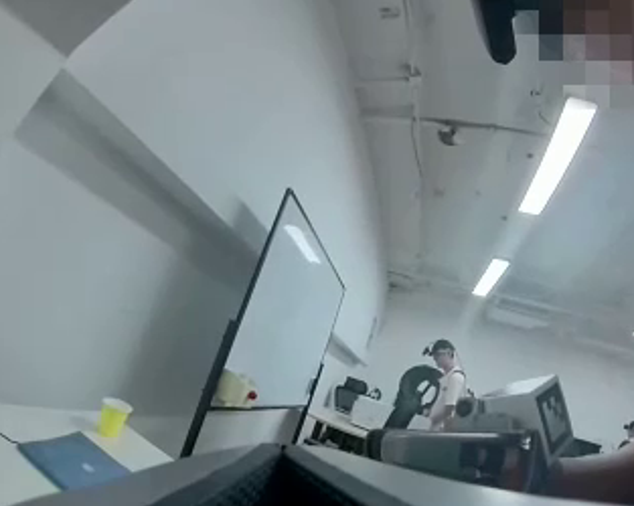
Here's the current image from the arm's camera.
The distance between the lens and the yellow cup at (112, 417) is 0.520 m.
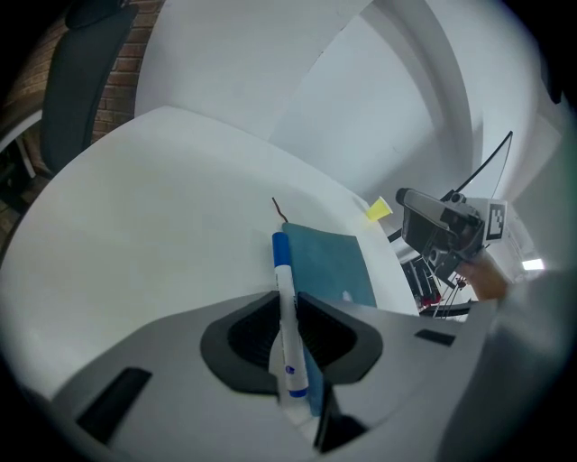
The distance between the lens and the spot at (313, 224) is 0.224 m.
